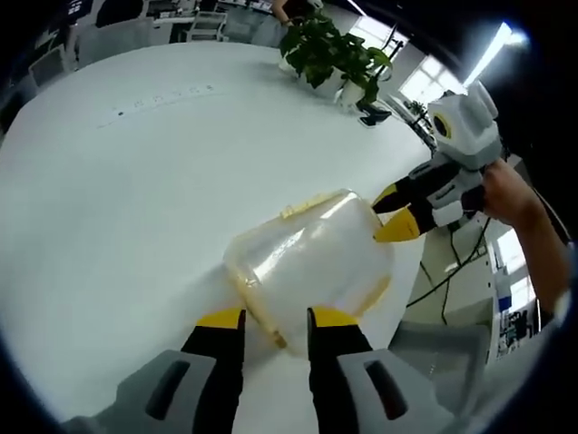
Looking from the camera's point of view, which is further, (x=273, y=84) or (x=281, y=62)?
(x=281, y=62)

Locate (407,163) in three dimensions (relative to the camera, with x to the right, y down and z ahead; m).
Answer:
(0.436, -0.195, 0.588)

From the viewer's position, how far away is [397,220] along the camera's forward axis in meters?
0.169

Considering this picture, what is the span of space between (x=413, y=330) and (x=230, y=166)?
0.378 metres

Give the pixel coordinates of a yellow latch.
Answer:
(261, 312)

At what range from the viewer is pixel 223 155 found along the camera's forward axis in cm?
25.3

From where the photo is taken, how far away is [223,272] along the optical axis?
18.0cm

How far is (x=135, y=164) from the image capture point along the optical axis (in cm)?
18.7

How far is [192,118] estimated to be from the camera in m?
0.267

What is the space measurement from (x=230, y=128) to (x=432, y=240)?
8.991ft

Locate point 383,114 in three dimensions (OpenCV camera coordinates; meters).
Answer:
(0.390, -0.420, 0.642)

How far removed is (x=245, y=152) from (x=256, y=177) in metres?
0.051

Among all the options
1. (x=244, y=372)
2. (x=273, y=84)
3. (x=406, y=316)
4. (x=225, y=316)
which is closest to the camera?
(x=225, y=316)

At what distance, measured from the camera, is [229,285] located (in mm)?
176

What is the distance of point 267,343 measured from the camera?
0.527 ft

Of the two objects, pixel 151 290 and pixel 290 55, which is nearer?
pixel 151 290

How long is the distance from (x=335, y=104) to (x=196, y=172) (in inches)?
21.23

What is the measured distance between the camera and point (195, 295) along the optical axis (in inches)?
6.19
